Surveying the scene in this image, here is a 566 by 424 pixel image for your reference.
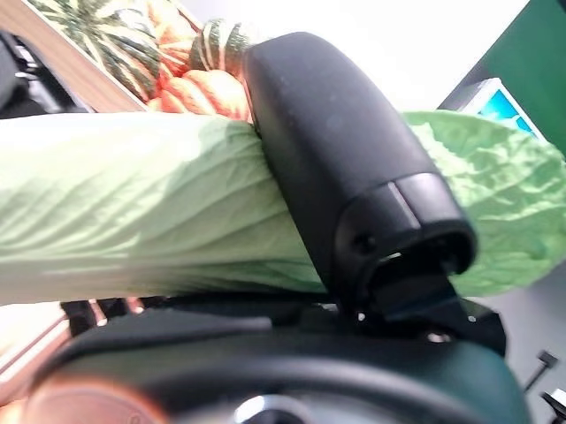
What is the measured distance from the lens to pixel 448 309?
0.06 m

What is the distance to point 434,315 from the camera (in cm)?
5.5

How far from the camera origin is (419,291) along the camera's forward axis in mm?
56

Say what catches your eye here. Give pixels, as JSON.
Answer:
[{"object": "leaves", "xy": [132, 203]}]

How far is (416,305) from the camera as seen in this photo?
5.5 centimetres
